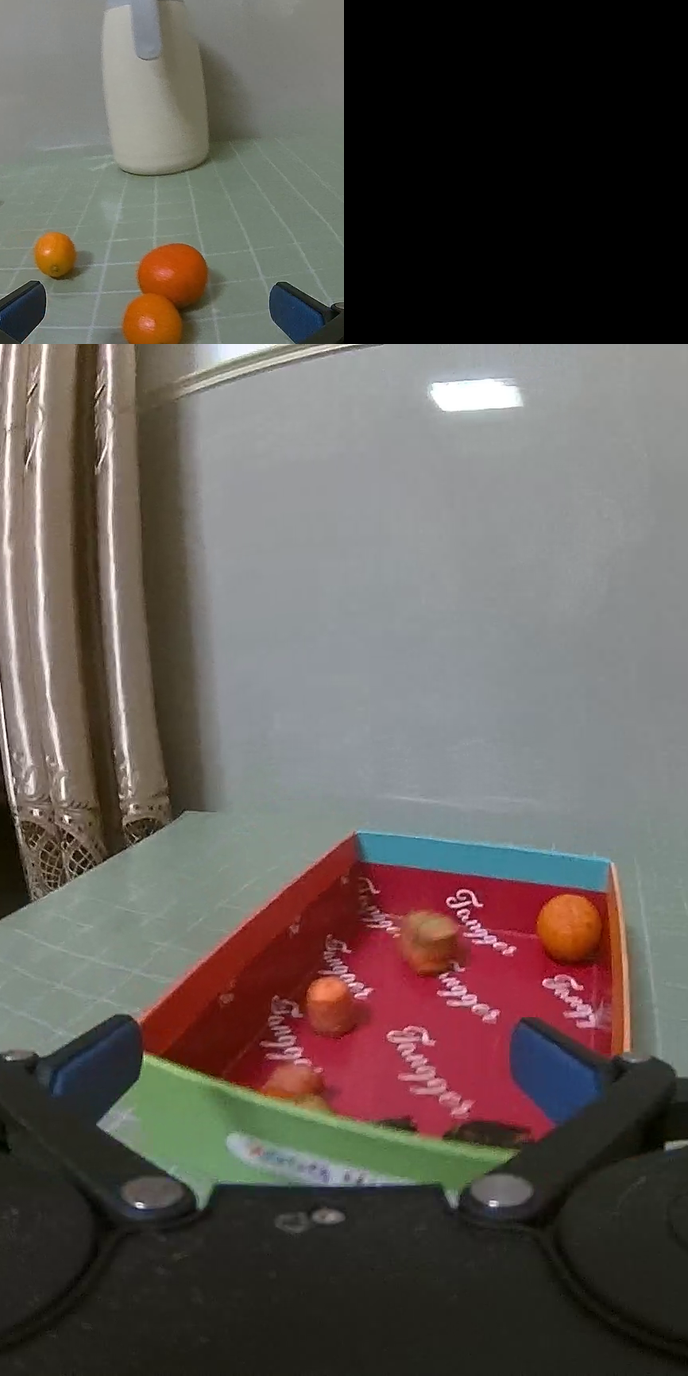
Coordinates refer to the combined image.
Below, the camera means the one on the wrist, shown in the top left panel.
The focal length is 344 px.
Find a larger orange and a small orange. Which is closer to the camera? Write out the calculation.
Larger orange: at (172, 274), depth ≈ 18.6 cm
Small orange: at (55, 253), depth ≈ 23.2 cm
Depths: 18.6 < 23.2
Closer: larger orange
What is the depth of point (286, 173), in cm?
37.9
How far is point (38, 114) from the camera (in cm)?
53.9
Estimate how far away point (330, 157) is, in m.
0.413
